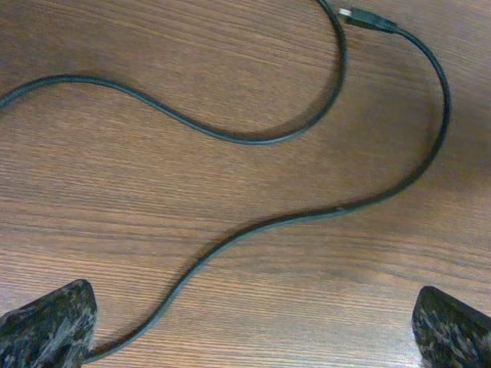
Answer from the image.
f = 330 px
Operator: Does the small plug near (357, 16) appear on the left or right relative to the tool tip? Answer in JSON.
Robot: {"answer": "right"}
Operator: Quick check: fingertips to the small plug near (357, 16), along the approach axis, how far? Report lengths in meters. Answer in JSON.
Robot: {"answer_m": 0.259}
